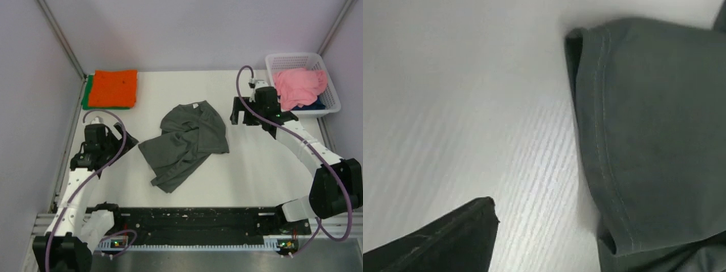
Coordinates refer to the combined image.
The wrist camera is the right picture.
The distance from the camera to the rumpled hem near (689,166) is 302 mm.
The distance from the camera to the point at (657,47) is 276 mm.
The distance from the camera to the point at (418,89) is 237 mm.
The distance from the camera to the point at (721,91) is 297 mm.
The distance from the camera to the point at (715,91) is 296 mm.
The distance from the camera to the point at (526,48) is 252 mm.
